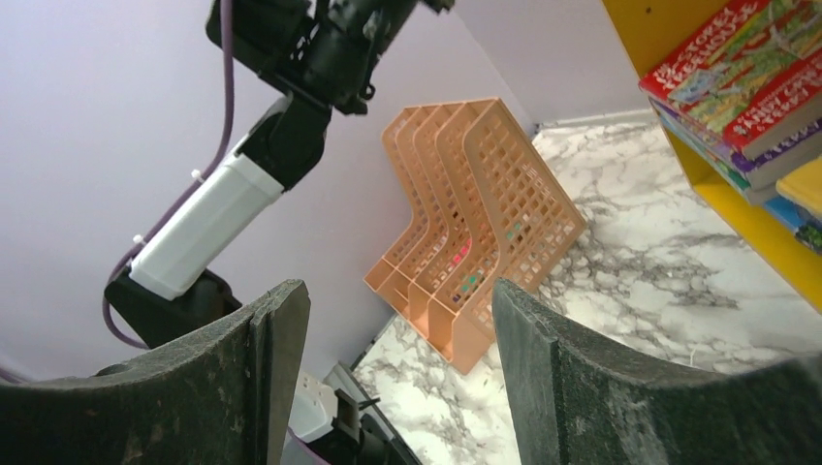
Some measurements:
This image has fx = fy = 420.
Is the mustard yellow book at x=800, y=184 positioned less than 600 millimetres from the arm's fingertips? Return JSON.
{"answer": true}
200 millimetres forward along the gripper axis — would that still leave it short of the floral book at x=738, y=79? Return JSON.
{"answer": true}
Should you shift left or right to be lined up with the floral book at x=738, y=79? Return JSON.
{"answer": "right"}
